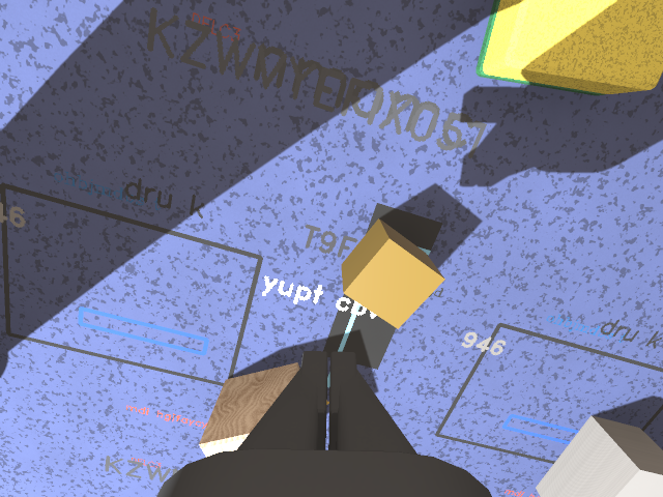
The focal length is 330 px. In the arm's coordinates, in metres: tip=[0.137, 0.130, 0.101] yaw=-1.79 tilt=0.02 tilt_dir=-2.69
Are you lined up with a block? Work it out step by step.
Block: at (388, 274)
Going straight down, the gripper lands at: (329, 261)
Gap right in the picture: about 0.026 m
Gap up in the picture: about 0.008 m (measured parallel to the ground, though from here the point appears below the landing spot)
Picture right, in the arm's axes = (cos(yaw), sin(yaw)) = (cos(-1.79), sin(-1.79)) = (-0.217, -0.976)
Picture up, in the arm's axes = (-sin(yaw), cos(yaw)) = (0.976, -0.217)
Move = gap right * picture right + gap up * picture up = 0.026 * (-0.217, -0.976) + 0.008 * (0.976, -0.217) = (0.002, -0.027) m
Goal = tip + move = (0.137, 0.130) + (0.002, -0.027) = (0.139, 0.103) m
Length of the move = sqrt(0.002^2 + (-0.027)^2) = 0.027 m
Lined up (within 0.02 m)? 0.027 >= 0.02, so no
